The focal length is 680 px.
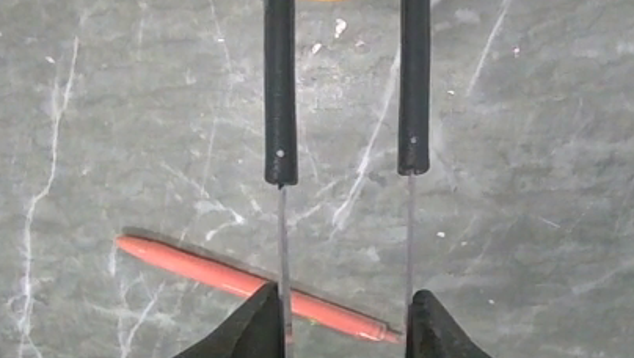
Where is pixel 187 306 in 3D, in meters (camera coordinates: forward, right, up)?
(0.357, -0.067, -0.067)

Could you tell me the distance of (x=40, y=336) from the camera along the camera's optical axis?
39.4 centimetres

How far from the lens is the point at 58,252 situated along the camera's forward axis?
1.168 feet

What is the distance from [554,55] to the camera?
0.25 m

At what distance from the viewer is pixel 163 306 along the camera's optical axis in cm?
36.1

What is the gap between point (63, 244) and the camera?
35.3cm

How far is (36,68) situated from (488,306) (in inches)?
9.00

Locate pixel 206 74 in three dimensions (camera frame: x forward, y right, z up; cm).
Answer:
(28.7, -4.5, 4.3)

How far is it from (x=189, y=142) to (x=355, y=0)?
9.9cm

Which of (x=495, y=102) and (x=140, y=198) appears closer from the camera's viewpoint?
(x=495, y=102)

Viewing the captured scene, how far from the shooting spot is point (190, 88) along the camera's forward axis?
0.29m

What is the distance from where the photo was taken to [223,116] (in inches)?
11.62

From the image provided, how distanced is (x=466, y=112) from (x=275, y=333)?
0.17 m

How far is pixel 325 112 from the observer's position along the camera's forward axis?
11.15 inches

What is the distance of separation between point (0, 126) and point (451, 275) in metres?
0.22

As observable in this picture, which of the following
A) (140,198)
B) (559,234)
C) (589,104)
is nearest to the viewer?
(589,104)

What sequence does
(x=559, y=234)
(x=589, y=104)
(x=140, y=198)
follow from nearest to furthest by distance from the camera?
(x=589, y=104) → (x=559, y=234) → (x=140, y=198)

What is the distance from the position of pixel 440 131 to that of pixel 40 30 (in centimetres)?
17.0

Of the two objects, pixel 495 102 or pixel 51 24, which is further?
pixel 51 24

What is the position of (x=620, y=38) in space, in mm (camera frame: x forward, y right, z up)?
(242, 111, 52)

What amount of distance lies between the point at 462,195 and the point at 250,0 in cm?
11.8

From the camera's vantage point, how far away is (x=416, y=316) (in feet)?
0.38

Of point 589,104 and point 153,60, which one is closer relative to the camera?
point 589,104
